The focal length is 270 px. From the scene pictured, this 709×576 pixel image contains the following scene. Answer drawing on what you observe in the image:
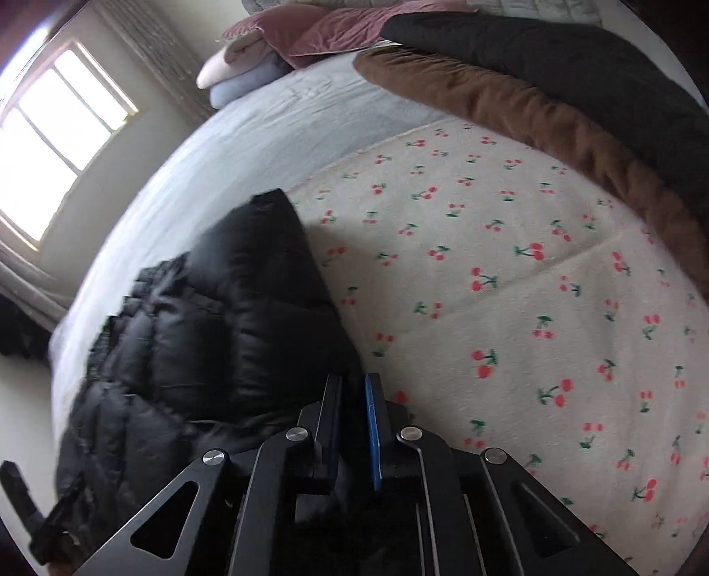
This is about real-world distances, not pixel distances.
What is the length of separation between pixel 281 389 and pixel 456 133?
0.784 feet

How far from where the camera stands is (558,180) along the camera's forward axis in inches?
5.28

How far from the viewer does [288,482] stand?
6.0cm

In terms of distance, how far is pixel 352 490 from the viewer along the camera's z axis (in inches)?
3.59

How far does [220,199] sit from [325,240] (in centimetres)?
23.3

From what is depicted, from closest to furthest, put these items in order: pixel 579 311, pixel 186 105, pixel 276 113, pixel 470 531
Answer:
pixel 470 531
pixel 579 311
pixel 276 113
pixel 186 105

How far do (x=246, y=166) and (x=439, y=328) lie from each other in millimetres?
367

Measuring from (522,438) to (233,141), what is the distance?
653mm

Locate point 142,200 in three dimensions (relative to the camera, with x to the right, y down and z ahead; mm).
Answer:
(-740, -382, 700)

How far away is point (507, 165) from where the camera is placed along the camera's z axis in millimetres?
156

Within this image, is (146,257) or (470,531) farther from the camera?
(146,257)

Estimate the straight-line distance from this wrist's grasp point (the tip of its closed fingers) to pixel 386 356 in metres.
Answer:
0.02

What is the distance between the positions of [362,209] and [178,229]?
32.1cm

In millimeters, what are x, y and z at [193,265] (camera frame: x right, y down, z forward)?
(-115, -32, 172)

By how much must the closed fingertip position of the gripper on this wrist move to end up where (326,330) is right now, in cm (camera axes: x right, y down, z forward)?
(-1.4, -2.6, 0.6)

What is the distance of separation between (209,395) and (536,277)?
180 mm

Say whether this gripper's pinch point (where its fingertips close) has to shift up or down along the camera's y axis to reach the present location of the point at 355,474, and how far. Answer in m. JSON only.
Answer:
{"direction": "down", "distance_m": 0.029}

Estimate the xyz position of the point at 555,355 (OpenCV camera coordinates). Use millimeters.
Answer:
(89, 20, 96)

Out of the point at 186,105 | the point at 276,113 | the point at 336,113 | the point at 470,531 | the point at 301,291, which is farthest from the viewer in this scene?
the point at 186,105

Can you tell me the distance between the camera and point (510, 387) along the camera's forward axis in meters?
0.10

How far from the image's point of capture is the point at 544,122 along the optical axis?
0.419 ft

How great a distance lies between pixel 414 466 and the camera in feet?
0.22

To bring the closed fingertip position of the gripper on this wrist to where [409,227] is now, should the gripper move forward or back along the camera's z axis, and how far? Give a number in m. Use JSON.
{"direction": "forward", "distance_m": 0.037}

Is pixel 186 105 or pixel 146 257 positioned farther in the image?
pixel 186 105

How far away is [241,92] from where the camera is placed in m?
0.92

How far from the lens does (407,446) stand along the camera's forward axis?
72 mm
